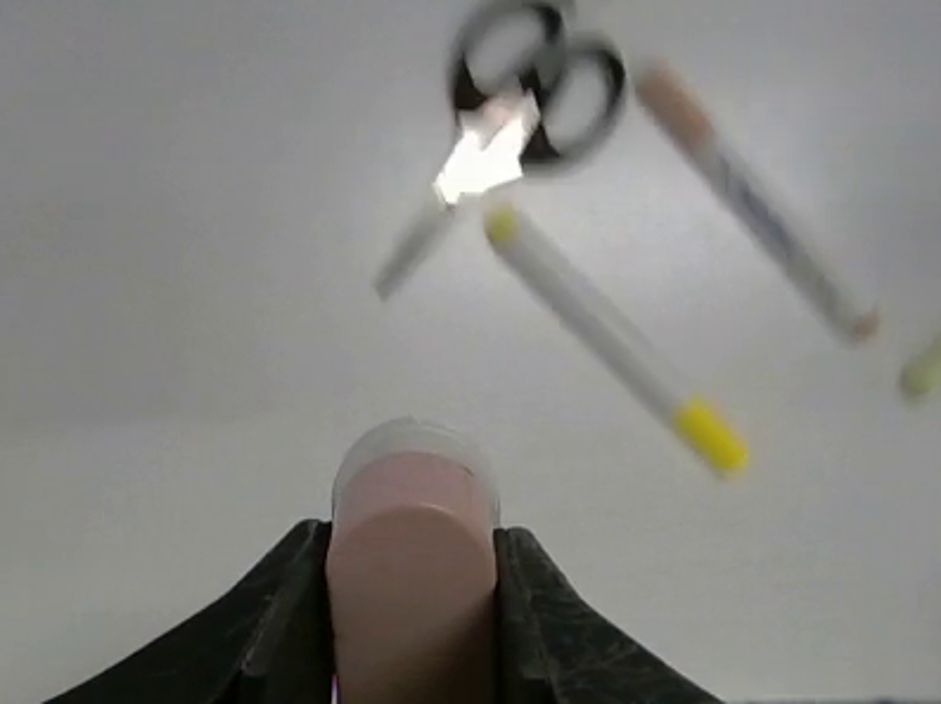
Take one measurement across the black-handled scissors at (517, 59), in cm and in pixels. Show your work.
True span ≈ 6.2 cm
Edges: (476, 7), (590, 150)
Span in pixels = √((590 - 476)² + (150 - 7)²) = 183 px
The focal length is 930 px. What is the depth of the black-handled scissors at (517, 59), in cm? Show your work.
Distance from the camera = focal length · true span / span in pixels = 930 · 6.2 / 183 = 31.5 cm
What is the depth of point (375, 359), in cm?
31.0
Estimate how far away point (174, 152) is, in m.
0.301
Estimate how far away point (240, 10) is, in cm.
30.4
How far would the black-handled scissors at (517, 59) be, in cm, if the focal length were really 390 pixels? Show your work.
Distance from the camera = focal length · true span / span in pixels = 390 · 6.2 / 183 = 13.2 cm
